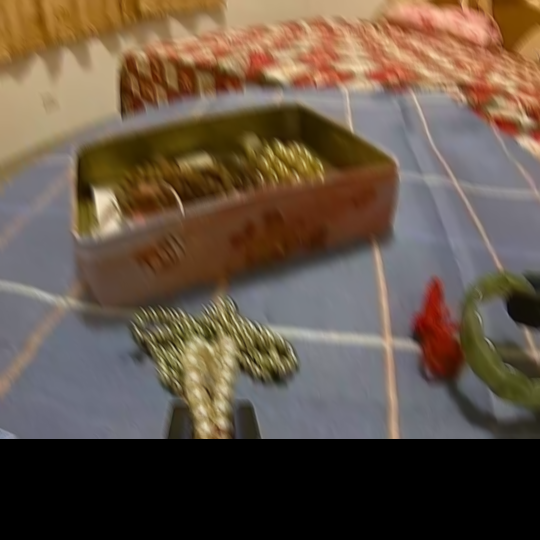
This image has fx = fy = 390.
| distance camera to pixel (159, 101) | 1.21m |
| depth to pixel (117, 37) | 2.03m |
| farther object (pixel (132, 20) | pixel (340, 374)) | pixel (132, 20) |
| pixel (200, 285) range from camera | 0.21m |
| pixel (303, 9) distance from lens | 2.71m |
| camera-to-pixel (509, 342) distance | 0.18m |
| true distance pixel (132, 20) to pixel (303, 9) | 1.33m |
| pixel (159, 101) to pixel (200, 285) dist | 1.14m |
